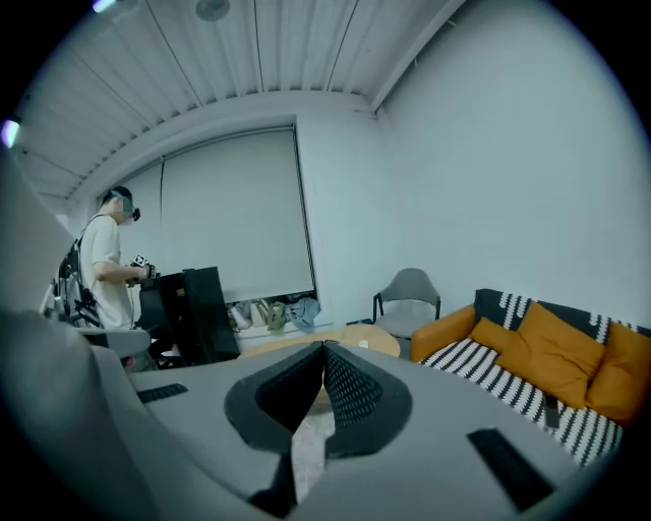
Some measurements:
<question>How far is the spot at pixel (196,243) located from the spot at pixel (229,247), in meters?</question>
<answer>0.398</answer>
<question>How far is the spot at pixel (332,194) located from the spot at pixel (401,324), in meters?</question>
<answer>1.313</answer>
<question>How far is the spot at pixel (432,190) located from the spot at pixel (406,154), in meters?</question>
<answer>0.549</answer>
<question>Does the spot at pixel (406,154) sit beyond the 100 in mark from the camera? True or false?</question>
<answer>False</answer>
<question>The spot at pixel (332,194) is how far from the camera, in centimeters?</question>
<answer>146.4</answer>
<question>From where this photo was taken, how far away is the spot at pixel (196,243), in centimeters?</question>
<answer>136.7</answer>
